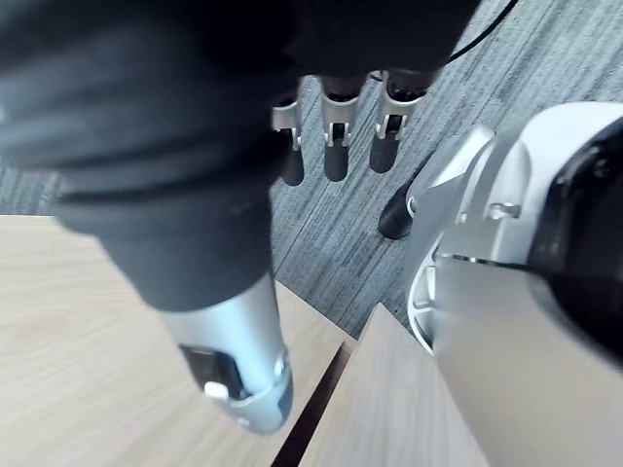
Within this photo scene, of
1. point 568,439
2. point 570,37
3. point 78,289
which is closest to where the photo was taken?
point 568,439

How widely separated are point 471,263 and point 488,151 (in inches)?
1.76

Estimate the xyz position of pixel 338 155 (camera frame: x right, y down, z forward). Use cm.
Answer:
(2.2, -5.6, 18.3)

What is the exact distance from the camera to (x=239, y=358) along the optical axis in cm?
6.8

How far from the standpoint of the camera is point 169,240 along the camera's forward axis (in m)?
0.051

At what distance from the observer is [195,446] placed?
24.2 centimetres

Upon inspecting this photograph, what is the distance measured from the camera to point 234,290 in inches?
2.40

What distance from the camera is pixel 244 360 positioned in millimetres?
69

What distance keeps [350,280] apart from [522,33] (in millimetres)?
523

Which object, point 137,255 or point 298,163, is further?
point 298,163

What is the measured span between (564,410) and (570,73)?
63.8 centimetres

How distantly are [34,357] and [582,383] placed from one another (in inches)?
13.46

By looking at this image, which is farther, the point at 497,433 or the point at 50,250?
the point at 50,250

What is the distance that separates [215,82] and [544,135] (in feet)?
0.345

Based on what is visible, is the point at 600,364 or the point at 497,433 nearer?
the point at 600,364

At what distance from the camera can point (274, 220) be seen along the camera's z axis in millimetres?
651

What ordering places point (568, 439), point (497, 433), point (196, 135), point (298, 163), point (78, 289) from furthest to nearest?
point (78, 289) → point (298, 163) → point (497, 433) → point (568, 439) → point (196, 135)

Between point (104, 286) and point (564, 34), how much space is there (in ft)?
2.570

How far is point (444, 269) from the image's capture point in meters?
0.125

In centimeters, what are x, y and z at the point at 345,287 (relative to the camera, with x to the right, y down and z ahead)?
(8.9, 8.8, 61.0)

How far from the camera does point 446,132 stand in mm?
536

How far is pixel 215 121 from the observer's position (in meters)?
0.046

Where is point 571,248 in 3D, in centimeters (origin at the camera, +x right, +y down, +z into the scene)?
(7.0, 0.1, 7.5)
